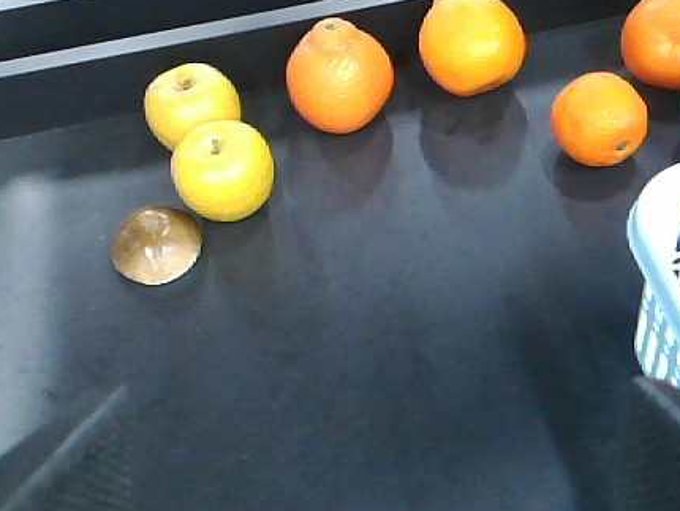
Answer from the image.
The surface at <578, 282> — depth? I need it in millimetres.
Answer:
587
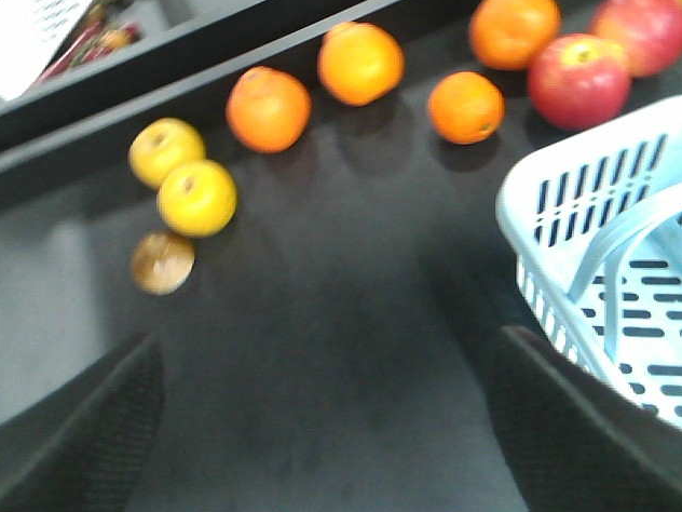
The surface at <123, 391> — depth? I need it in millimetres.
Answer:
96
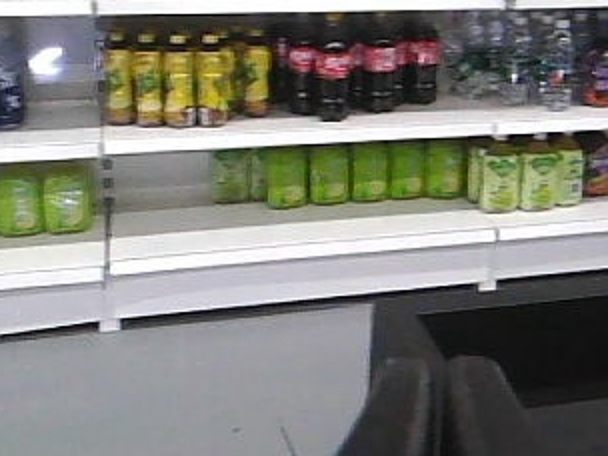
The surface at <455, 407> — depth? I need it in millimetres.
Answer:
102
